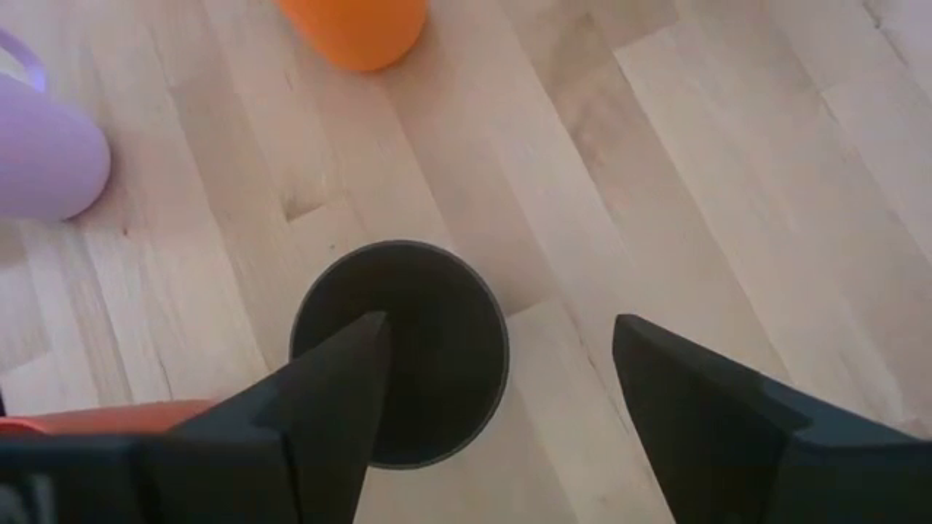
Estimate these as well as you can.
Find the distance between the lilac mug and the camera.

0.280 m

The handle: left or right of the hand?

Left

What is the lateral distance, with direction, from the gripper tips to the lilac mug?

Left by 0.258 m

Tell me the along-axis distance from the gripper's tips to the handle.

0.240 m

